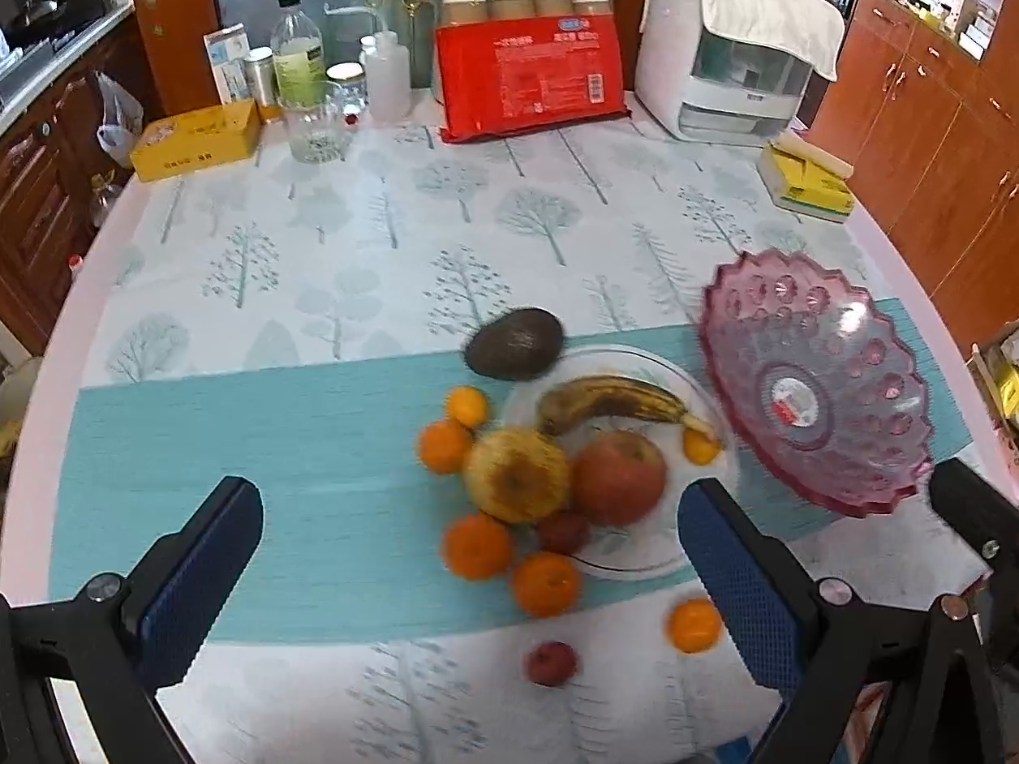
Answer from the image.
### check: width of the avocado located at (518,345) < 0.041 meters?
No

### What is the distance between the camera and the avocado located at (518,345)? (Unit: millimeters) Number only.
382

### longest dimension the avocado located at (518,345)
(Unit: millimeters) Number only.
78

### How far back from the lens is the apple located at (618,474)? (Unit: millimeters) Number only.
314

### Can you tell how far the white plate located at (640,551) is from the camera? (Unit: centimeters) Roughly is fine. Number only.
33

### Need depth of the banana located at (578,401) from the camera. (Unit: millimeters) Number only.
350

